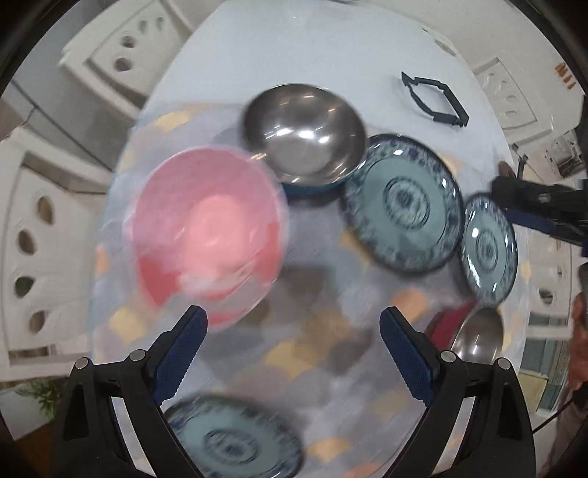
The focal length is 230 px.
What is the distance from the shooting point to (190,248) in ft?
0.729

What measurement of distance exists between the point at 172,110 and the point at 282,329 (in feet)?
1.104

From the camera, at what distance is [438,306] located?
237 millimetres

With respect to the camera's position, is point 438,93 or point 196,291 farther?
point 438,93

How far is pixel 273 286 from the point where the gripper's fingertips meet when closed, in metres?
0.099

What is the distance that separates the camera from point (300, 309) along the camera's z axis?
0.743 ft

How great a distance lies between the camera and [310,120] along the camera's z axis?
0.253 metres

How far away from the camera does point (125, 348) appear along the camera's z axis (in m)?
0.202

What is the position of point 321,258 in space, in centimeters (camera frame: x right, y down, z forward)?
(3.2, 1.2, 23.7)

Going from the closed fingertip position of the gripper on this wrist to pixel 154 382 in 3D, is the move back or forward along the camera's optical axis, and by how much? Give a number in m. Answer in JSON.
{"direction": "back", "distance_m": 0.073}

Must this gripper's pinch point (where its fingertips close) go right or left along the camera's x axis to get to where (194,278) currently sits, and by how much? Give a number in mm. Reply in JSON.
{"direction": "left", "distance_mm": 99}

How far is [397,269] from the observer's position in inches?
9.44

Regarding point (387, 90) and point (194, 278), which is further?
point (387, 90)

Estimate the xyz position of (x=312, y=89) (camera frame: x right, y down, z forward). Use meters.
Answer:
(0.028, -0.194, 0.229)

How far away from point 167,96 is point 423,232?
1.424 ft

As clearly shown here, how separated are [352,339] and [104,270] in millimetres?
320

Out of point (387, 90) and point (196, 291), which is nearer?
point (196, 291)

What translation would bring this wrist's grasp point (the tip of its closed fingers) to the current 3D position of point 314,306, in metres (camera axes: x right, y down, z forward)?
(0.026, 0.026, 0.098)

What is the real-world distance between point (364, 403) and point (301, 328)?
12.6cm

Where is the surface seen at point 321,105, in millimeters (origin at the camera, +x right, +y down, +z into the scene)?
(38, -174, 239)

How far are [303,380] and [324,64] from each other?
0.482 meters

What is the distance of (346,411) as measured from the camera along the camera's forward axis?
207 mm

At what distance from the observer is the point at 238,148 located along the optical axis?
24.8cm

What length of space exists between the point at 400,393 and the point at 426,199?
0.252 meters

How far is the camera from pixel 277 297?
0.226 meters
